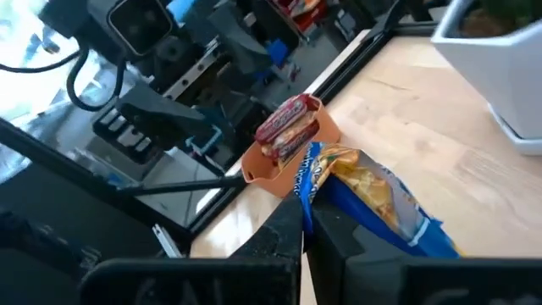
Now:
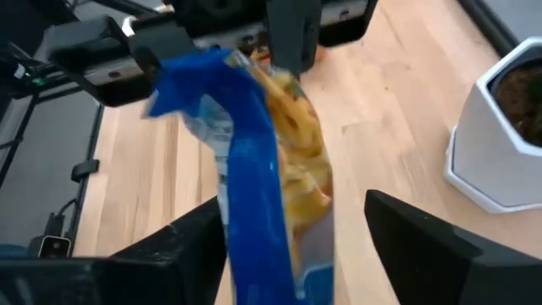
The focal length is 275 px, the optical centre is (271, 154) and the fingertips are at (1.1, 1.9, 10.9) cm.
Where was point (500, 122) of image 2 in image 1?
[476, 44]
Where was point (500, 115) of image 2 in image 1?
[472, 41]
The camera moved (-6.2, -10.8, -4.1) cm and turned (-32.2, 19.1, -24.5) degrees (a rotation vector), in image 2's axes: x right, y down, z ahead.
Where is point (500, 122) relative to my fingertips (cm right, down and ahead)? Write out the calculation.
In image 1: (476, 44)
Lens distortion: small
With the camera's turn undone = (476, 44) rotated by (32.2, -19.1, 24.5) degrees = (462, -41)
Shift in y = -41 - 122 = -163 px
Pixels from centre = -41 - 154 = -195 px
Depth = (focal length × move down - pixels from centre × move ahead) / shift = (275 × (-10.8) - (-195) × (-4.1)) / (-163) = (-2970 - 799.5) / (-163) = -3769.5 / (-163) = 23.1 cm
Right of the camera ≈ 19.5 cm
Down from the camera ≈ -2.7 cm
From the fingertips = (right, down, depth) - fingertips = (19.5, -2.7, 23.1) - (1.1, 1.9, 10.9) = (18.4, -4.6, 12.2) cm
Between the fingers? no
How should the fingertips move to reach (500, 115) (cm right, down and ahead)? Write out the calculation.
In image 1: (472, 41)
Lens distortion: small
With the camera's turn undone = (472, 41) rotated by (32.2, -19.1, 24.5) degrees = (462, -47)
Shift in y = -47 - 115 = -162 px
Pixels from centre = -47 - 154 = -201 px
Depth = (focal length × move down - pixels from centre × move ahead) / shift = (275 × (-10.8) - (-201) × (-4.1)) / (-162) = (-2970 - 824.1) / (-162) = -3794.1 / (-162) = 23.4 cm
Right of the camera ≈ 19.8 cm
Down from the camera ≈ -3.3 cm
From the fingertips = (right, down, depth) - fingertips = (19.8, -3.3, 23.4) - (1.1, 1.9, 10.9) = (18.7, -5.2, 12.5) cm
Between the fingers? no
